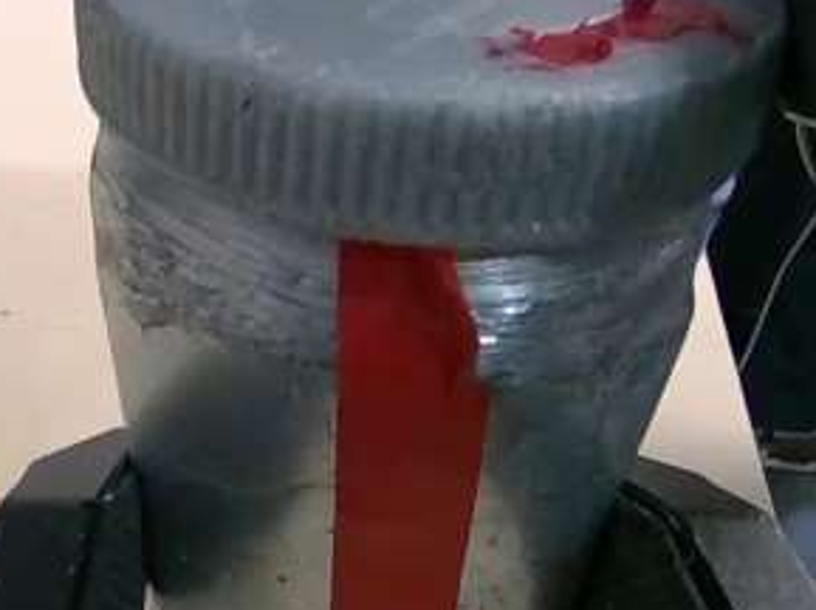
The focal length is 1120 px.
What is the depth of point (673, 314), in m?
0.071
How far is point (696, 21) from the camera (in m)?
0.065
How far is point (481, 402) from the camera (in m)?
0.067
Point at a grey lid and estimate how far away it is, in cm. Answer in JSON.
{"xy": [323, 29], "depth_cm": 6.3}
